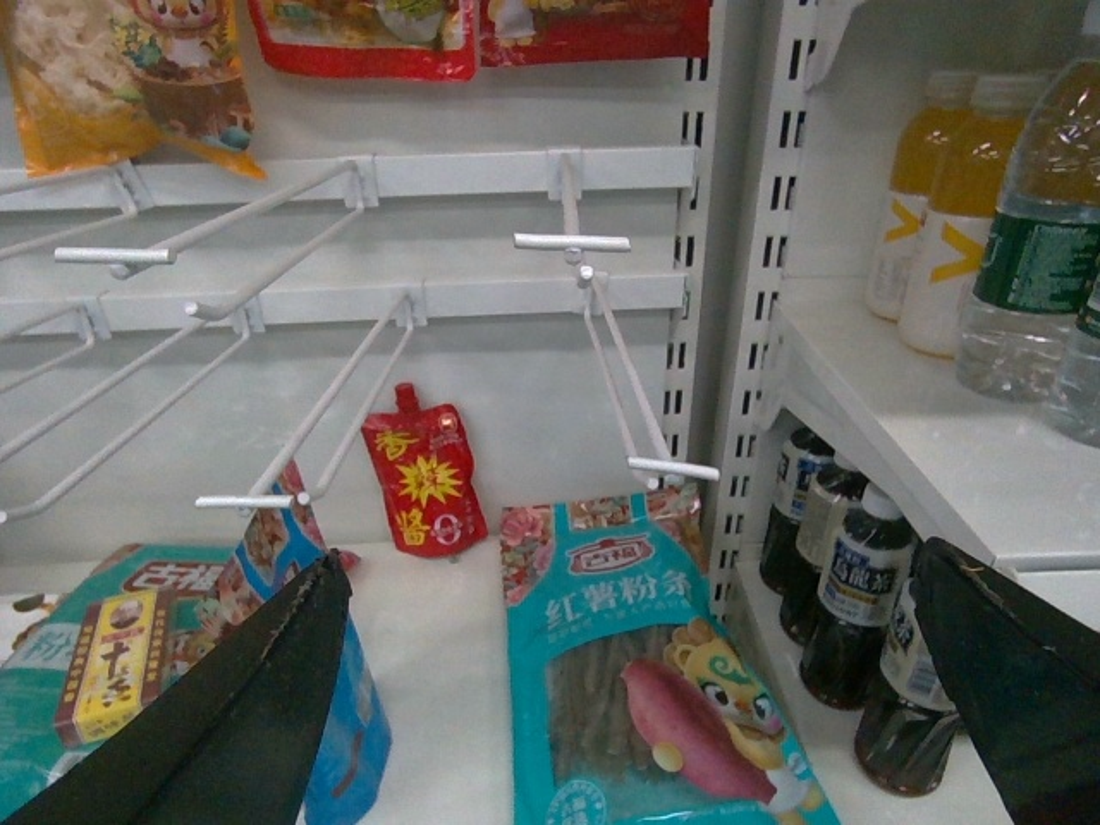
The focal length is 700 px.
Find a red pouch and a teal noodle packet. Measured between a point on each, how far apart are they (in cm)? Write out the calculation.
Red pouch: pixel (416, 490), depth: about 66.0 cm
Teal noodle packet: pixel (645, 690), depth: about 48.3 cm
Gap across the image: about 23.3 cm
Depth gap = 66.0 - 48.3 = 17.7 cm
Straight-line distance = sqrt(gap across the image^2 + depth gap^2) = sqrt(23.3^2 + 17.7^2) = 29.3 cm
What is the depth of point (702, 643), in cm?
52.4
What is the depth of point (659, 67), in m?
0.52
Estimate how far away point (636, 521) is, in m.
0.67
